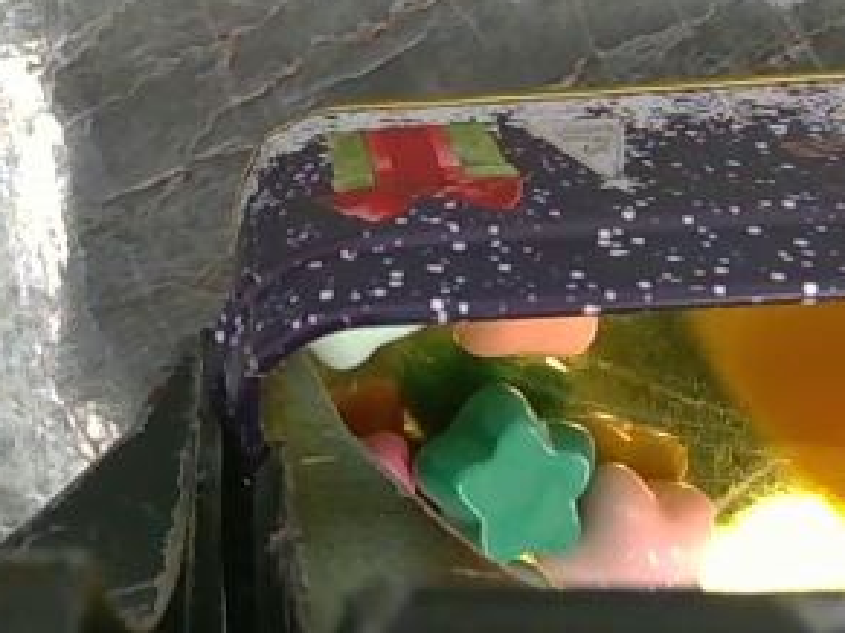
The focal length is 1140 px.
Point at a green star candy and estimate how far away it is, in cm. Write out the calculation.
Pixel: (509, 474)
Edge pixels: (454, 418), (579, 535)
Size in pixels = sqrt((579 - 454)^2 + (535 - 418)^2) = 171 px
Real size ≈ 2.4 cm
Depth = focal length * real size / size in pixels = 1140 * 2.4 / 171 = 16.0 cm
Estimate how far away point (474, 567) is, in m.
0.078
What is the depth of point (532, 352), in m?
0.156
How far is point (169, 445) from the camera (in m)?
0.102
